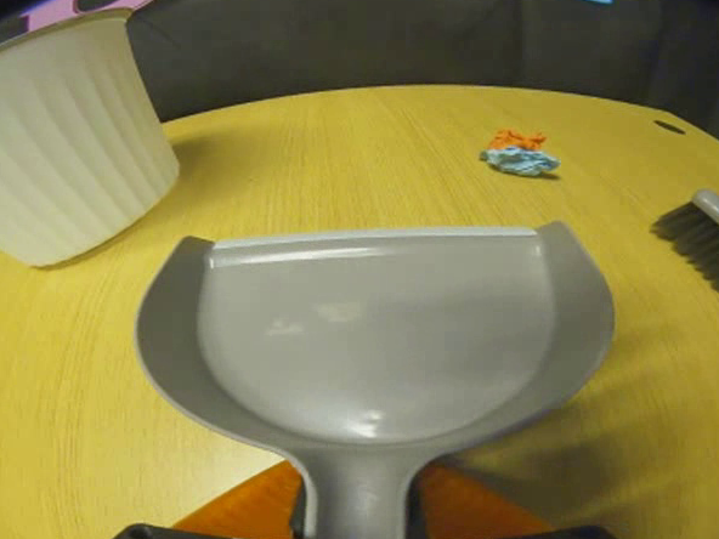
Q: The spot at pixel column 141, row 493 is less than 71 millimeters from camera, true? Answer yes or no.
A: No
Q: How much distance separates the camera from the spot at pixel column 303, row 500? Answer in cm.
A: Somewhere near 9.3 centimeters.
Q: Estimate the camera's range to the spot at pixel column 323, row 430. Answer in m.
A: Looks like 0.144 meters.
